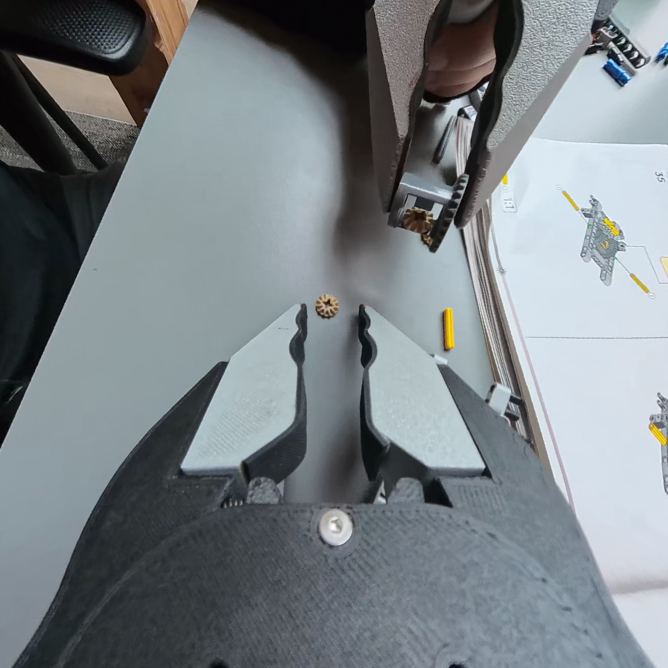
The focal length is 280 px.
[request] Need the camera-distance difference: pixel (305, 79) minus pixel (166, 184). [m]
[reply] Pixel (305, 79) sits 0.032 m further back.
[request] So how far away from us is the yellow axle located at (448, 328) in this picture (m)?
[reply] Depth: 0.157 m.
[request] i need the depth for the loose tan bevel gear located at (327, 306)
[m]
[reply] It's 0.155 m away.
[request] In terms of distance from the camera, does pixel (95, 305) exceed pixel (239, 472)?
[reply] Yes.
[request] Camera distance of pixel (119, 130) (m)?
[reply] Pixel (119, 130) sits about 0.943 m away.
